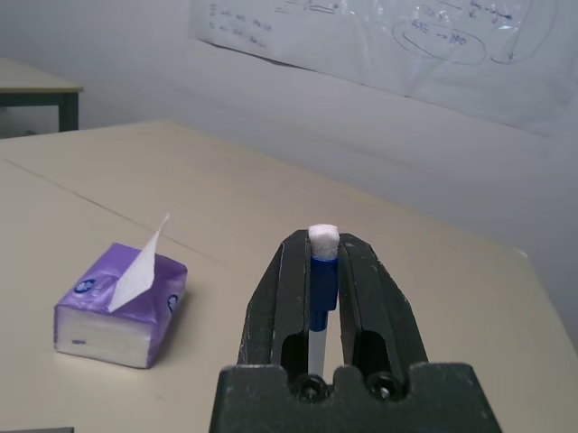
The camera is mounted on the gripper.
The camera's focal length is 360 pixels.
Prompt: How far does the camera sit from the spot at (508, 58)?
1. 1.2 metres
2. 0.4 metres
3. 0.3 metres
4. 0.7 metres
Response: 1.

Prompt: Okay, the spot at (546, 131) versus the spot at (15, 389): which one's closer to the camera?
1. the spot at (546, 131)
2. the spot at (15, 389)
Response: 2.

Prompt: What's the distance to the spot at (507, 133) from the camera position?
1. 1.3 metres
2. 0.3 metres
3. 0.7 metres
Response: 1.

